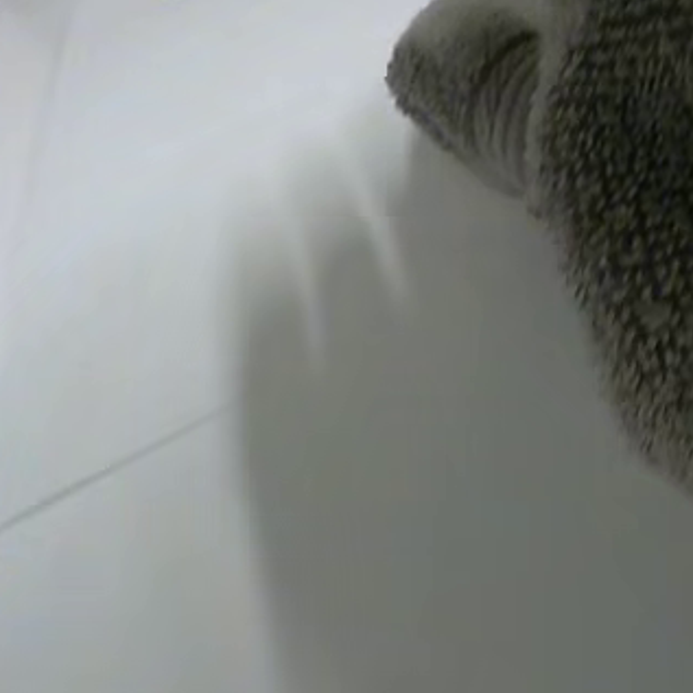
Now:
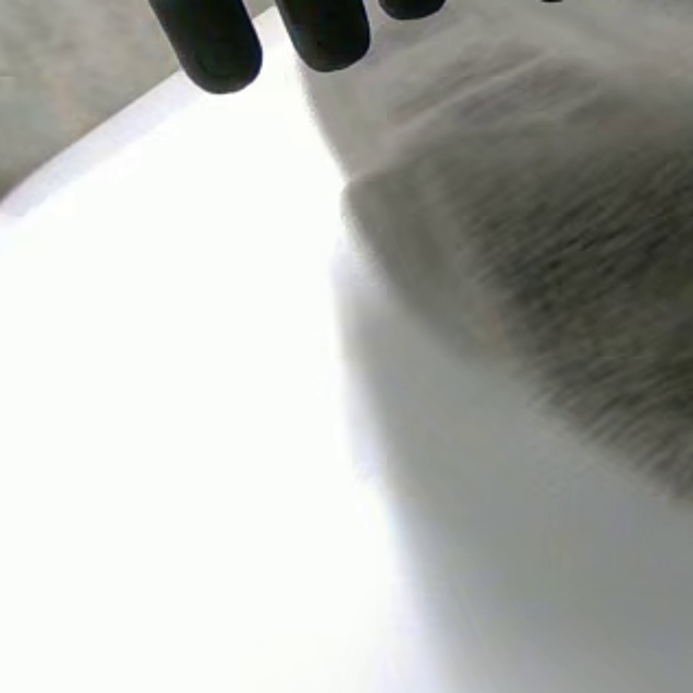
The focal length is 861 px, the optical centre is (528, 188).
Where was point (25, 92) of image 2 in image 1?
out of view
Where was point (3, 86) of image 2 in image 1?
out of view
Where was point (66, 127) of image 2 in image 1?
out of view
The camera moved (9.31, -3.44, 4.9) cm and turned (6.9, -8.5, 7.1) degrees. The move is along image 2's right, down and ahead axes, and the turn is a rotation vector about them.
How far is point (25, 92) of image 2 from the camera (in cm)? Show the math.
In image 1: out of view, so can't triangulate
Depth ~ 61.1 cm
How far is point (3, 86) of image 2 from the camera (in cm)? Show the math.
In image 1: out of view, so can't triangulate
Depth ~ 60.6 cm
